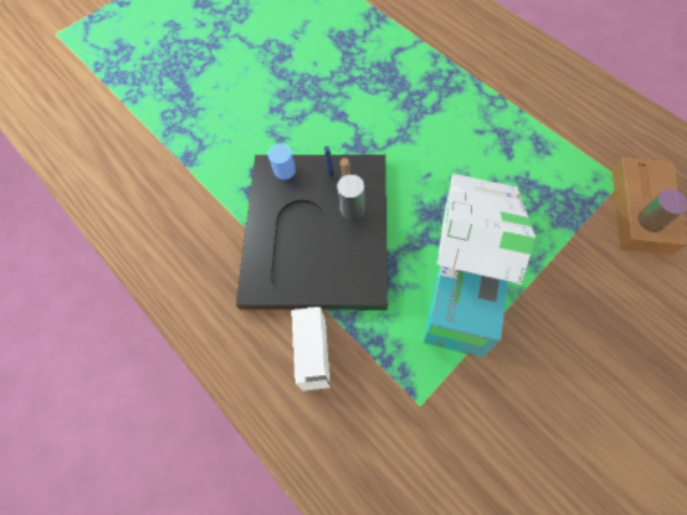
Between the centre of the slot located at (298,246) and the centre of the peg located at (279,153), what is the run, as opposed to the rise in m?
0.094 m

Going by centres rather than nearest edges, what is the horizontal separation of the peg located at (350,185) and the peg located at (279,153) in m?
0.090 m

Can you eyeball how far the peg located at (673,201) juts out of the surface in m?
0.041 m

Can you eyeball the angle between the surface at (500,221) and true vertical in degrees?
46 deg

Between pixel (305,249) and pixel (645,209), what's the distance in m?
0.340 m

